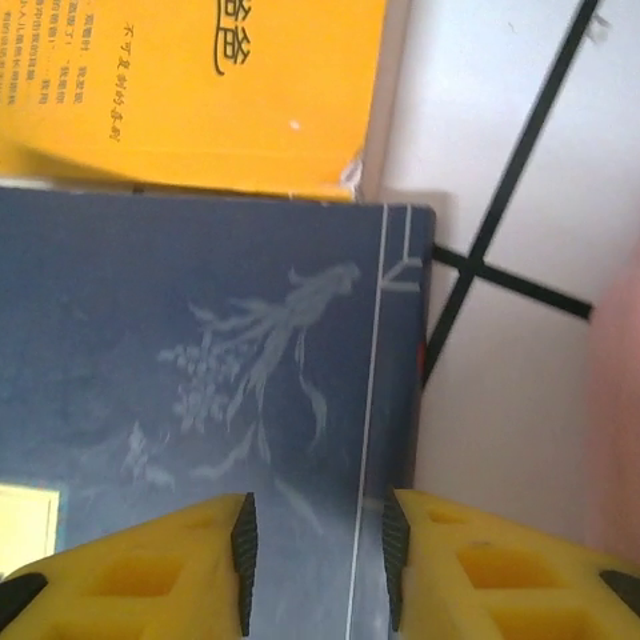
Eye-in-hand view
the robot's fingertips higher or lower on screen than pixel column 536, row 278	lower
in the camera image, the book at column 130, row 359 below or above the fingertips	above
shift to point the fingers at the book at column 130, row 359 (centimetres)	left by 4.7, up by 0.6
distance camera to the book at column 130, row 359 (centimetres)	13.2
